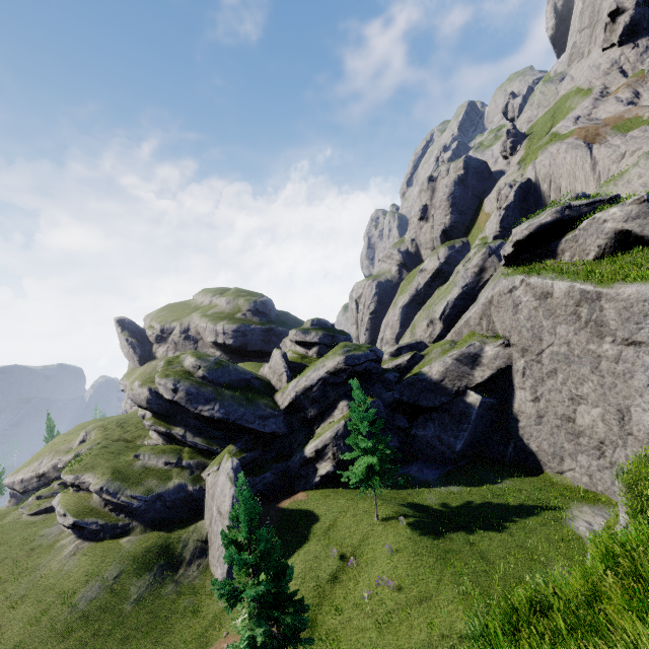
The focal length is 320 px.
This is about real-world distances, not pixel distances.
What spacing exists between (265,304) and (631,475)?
57.7 meters

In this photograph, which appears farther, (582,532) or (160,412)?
(160,412)

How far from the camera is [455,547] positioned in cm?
2080

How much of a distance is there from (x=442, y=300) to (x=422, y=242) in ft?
107

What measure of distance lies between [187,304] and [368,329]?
4272 cm

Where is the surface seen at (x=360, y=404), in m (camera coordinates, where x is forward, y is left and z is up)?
(25.58, -2.84, -6.27)

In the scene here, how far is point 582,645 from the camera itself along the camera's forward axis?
18.8 ft

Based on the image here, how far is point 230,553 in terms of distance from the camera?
12922 millimetres

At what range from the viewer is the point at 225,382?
35469 mm

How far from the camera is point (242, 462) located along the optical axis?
107 ft

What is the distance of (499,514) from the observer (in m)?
23.3

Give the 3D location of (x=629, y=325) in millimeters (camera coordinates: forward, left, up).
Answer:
(20719, -19456, -32)

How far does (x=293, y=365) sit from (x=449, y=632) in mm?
28067

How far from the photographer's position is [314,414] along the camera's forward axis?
108ft

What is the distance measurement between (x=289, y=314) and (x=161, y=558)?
54.9m

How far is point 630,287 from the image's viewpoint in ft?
68.5

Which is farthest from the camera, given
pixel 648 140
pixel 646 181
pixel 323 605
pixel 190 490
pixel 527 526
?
pixel 648 140

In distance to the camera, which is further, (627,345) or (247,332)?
(247,332)

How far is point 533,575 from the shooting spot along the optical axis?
1784cm

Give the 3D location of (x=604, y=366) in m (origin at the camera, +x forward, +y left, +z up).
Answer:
(22.45, -19.40, -2.91)

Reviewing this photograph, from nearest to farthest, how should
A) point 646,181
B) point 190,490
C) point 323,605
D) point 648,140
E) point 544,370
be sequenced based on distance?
1. point 323,605
2. point 544,370
3. point 190,490
4. point 646,181
5. point 648,140

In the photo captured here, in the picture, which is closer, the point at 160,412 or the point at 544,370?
the point at 544,370

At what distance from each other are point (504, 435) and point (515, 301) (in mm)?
13993
